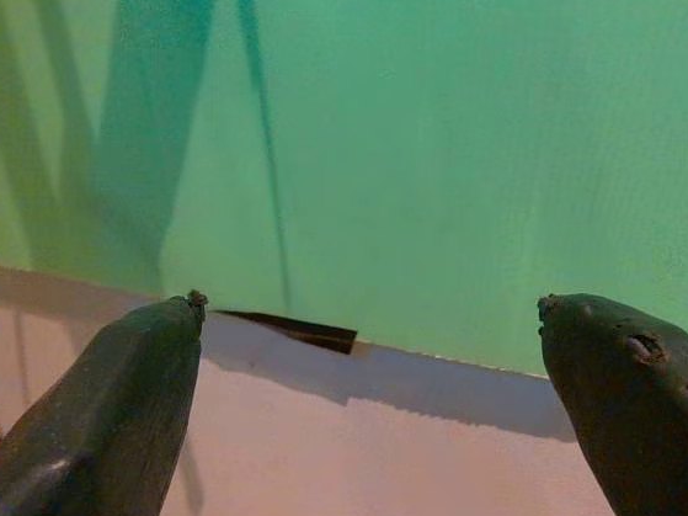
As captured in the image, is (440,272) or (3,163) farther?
(3,163)

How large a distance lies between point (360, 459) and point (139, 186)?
21.9 centimetres

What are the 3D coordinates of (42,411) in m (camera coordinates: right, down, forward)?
(-0.038, 0.019, 0.062)

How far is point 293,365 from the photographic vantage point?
0.30 meters

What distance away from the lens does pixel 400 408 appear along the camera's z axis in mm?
290

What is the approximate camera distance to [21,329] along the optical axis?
0.40m

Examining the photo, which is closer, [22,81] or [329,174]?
[329,174]

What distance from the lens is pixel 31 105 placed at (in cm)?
25.6

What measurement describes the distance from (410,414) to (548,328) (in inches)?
8.18

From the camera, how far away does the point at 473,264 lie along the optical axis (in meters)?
0.21

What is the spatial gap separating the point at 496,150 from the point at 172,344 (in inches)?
5.51

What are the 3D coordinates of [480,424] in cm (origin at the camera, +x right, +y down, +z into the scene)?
(7.5, 9.1, 27.4)

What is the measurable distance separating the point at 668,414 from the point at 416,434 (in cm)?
24.6

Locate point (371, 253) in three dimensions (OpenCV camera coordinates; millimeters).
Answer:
(12, -2, 222)

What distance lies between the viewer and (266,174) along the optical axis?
8.77 inches

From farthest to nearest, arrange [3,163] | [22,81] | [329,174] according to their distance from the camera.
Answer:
[3,163]
[22,81]
[329,174]

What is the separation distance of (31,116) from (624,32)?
27.2cm

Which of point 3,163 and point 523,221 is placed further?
point 3,163

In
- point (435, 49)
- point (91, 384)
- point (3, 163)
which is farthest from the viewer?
point (3, 163)

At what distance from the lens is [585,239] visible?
186 millimetres

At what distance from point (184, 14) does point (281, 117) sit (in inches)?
2.21

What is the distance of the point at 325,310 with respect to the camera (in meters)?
0.25

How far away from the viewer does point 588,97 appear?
0.536ft
